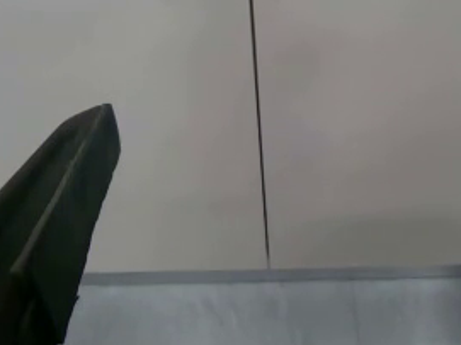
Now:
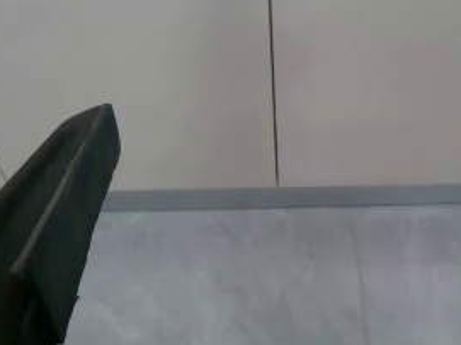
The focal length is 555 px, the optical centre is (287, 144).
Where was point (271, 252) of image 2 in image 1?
[261, 337]
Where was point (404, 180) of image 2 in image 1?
[412, 261]
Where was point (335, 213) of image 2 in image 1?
[334, 288]
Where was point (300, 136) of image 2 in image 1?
[293, 219]
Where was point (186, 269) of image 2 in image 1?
out of view
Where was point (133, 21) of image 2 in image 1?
[91, 101]
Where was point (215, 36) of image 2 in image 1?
[191, 117]
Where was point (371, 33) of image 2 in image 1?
[379, 113]
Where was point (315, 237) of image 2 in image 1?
[311, 317]
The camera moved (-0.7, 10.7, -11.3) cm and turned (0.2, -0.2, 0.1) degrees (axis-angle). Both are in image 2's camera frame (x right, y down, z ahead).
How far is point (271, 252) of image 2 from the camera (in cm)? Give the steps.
In image 1: (261, 337)
Lens distortion: small
With the camera's turn undone = (261, 337) rotated by (-0.2, 0.2, -0.1) degrees = (263, 339)
Shift in y = 339 − 252 = 87 px
Pixels from centre = 339 − 144 = 195 px
Depth = (focal length × move down − pixels from centre × move ahead) ÷ shift = (555 × 10.7 − 195 × (-11.3)) ÷ 87 = (5938.5 − (-2203.5)) ÷ 87 = 8142 ÷ 87 = 93.6 cm
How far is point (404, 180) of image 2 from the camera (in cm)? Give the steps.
In image 1: (412, 261)
Lens distortion: small
With the camera's turn undone = (412, 261) rotated by (-0.2, 0.2, -0.1) degrees = (414, 263)
Shift in y = 263 − 180 = 83 px
Pixels from centre = 263 − 144 = 119 px
Depth = (focal length × move down − pixels from centre × move ahead) ÷ shift = (555 × 10.7 − 119 × (-11.3)) ÷ 83 = (5938.5 − (-1344.7)) ÷ 83 = 7283.2 ÷ 83 = 87.7 cm
